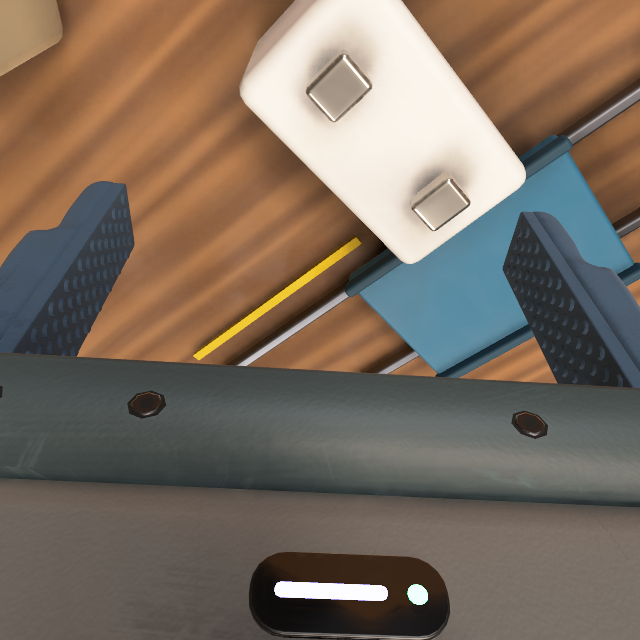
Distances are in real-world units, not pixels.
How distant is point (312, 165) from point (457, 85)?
57mm

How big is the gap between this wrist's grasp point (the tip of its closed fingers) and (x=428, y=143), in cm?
6.5

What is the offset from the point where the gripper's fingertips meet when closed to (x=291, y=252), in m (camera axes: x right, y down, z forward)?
(-0.017, -0.011, 0.146)

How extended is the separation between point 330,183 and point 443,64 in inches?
2.20

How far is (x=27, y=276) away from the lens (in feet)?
0.371

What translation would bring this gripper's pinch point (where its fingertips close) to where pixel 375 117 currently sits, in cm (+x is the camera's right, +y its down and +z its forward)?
(1.8, -4.4, 3.2)

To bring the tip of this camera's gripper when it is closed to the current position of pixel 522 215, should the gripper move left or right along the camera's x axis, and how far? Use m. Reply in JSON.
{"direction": "right", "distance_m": 0.056}

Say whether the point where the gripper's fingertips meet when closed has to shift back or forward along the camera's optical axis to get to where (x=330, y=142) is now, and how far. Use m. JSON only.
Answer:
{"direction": "forward", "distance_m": 0.037}

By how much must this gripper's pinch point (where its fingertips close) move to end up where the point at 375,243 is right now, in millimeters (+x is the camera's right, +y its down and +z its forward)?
(29, -15, 143)

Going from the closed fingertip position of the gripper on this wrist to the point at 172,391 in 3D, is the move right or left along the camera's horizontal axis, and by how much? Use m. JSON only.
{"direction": "left", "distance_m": 0.021}

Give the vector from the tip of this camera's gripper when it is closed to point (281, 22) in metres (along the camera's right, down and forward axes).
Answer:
(-0.016, -0.087, 0.050)

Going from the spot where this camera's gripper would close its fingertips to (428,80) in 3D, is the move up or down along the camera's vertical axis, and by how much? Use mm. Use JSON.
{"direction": "up", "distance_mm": 54}

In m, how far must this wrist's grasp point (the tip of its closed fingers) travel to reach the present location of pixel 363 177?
0.055

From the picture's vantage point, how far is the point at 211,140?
0.269m

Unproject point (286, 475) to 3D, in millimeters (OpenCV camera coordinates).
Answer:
(-4, 18, 64)

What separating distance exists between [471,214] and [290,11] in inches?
4.11

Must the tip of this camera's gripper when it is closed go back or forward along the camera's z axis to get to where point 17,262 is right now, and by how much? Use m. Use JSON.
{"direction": "back", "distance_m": 0.044}

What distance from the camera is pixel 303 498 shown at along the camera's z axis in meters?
0.062

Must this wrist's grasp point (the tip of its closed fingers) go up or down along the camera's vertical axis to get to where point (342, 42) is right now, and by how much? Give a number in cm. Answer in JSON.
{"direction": "up", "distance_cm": 6.3}

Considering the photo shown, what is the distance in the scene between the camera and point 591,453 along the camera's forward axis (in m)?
0.071
